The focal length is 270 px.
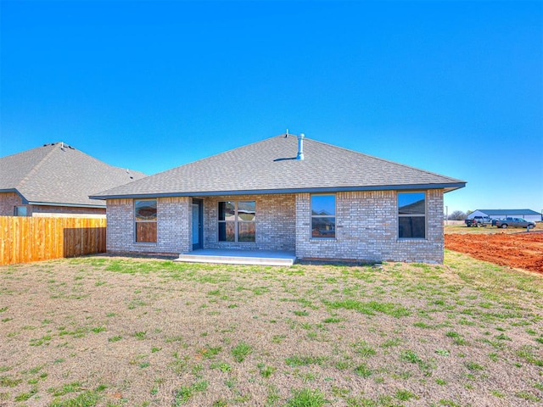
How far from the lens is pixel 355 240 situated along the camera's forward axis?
1009cm

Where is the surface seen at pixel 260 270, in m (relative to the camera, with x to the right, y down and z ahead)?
(-0.38, 2.21, 9.05)

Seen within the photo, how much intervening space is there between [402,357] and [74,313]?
218 inches

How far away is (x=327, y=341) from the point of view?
3844 millimetres

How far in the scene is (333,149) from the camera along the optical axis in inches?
527

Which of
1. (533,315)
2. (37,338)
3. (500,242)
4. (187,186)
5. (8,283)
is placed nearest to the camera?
(37,338)

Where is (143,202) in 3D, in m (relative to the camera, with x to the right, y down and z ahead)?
(-5.82, -0.06, 12.44)

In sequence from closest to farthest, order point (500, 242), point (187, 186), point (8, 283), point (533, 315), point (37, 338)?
point (37, 338)
point (533, 315)
point (8, 283)
point (187, 186)
point (500, 242)

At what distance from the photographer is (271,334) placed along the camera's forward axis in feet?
13.4

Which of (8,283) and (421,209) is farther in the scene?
(421,209)

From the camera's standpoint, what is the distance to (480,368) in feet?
10.2

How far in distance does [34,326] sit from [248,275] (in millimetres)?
4940

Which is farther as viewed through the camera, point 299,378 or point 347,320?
point 347,320

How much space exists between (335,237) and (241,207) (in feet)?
15.0

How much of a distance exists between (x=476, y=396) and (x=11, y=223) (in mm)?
14241

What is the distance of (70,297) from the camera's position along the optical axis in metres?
6.12

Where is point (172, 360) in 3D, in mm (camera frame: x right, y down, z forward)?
(-1209, 1925, 3340)

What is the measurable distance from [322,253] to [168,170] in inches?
350

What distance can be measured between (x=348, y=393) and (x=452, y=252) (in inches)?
520

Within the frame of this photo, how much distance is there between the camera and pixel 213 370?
311 cm

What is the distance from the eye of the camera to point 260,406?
2471mm

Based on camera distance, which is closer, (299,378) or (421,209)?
(299,378)

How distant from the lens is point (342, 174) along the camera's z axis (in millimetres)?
10711
